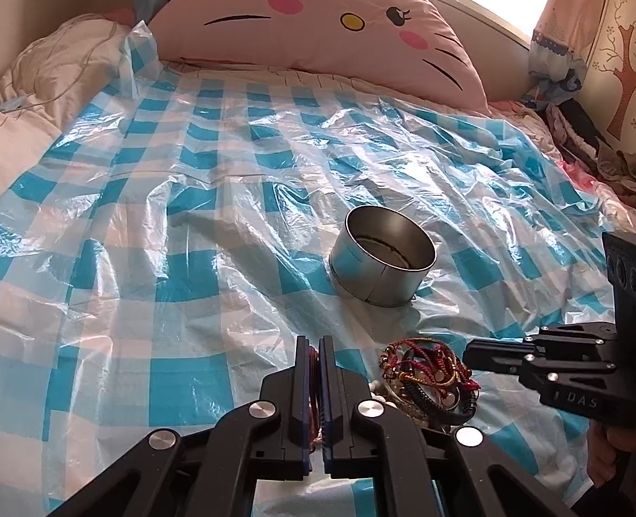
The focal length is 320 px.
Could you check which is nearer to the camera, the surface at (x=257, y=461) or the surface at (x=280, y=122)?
the surface at (x=257, y=461)

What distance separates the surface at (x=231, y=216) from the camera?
approx. 315 millimetres

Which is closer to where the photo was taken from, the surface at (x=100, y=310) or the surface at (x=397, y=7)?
the surface at (x=100, y=310)

